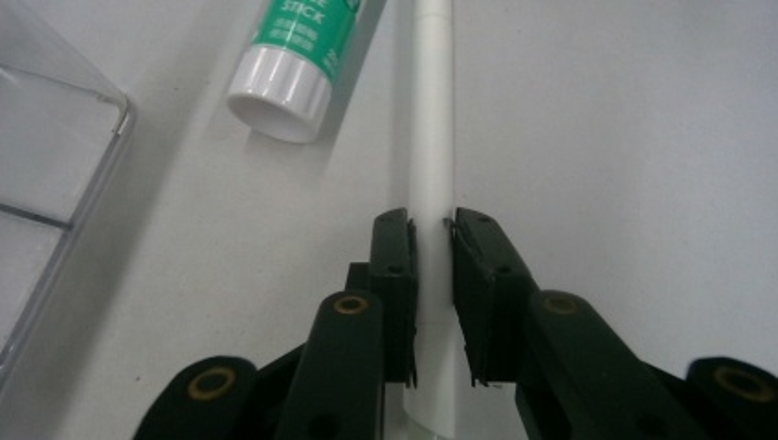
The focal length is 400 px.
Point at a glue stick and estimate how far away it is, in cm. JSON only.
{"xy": [296, 55], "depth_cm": 9.9}
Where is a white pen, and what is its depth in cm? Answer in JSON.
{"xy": [432, 138], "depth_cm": 10.1}
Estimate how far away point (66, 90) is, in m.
0.122
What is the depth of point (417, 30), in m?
0.111
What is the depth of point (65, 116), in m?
0.120
